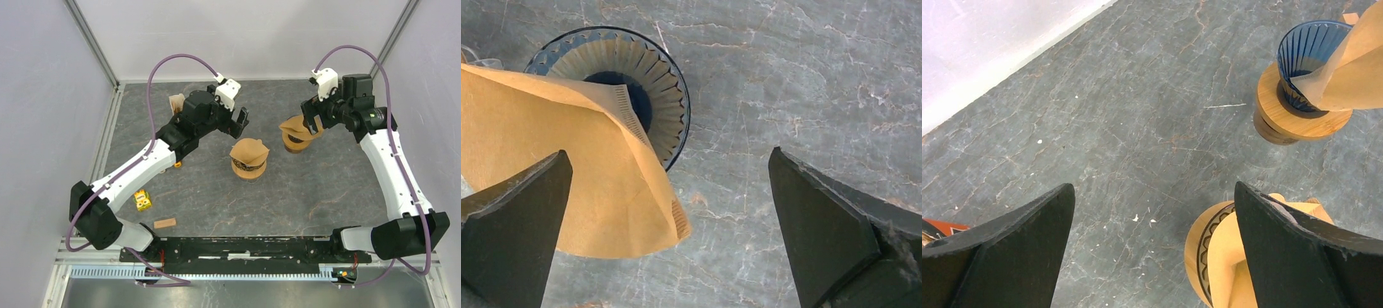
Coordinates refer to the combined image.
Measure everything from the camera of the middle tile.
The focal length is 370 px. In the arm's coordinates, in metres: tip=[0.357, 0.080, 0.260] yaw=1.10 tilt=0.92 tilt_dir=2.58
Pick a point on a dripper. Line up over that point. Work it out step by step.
Dripper: at (650, 78)
Where the gripper would land: (657, 149)
Error right in the picture ≈ -0.004 m
Error up in the picture ≈ 0.043 m
Picture right, in the arm's axes = (cos(yaw), sin(yaw)) = (cos(1.10), sin(1.10)) = (0.454, 0.891)
Picture up, in the arm's axes = (-sin(yaw), cos(yaw)) = (-0.891, 0.454)
Move = error right × picture right + error up × picture up = -0.004 × (0.454, 0.891) + 0.043 × (-0.891, 0.454) = (-0.040, 0.016) m
New position = tip + move = (0.357, 0.080) + (-0.040, 0.016) = (0.317, 0.096) m
Length of the move = √((-0.040)² + 0.016²) = 0.043 m
Already lined up (within 0.02 m)? 0.043 ≥ 0.02, so no
